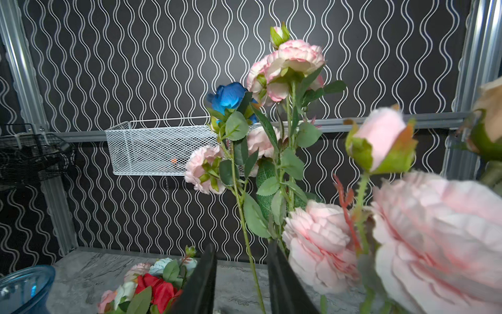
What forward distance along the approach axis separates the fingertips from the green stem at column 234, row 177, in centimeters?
12.0 centimeters.
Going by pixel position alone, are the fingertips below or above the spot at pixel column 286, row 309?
Above.
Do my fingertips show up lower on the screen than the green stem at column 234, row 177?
Yes.
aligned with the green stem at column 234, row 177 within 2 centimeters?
no
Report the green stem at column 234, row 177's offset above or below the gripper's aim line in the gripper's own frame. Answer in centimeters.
Down 3.6 centimeters.
